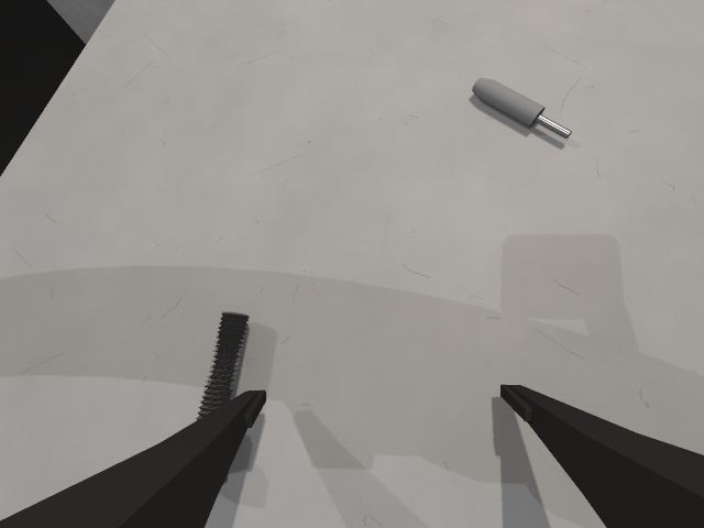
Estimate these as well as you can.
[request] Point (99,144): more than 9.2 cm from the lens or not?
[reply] yes
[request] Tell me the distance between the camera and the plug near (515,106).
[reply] around 16.1 cm
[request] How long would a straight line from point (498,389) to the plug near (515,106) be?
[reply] around 13.8 cm
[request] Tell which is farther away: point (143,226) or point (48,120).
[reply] point (48,120)
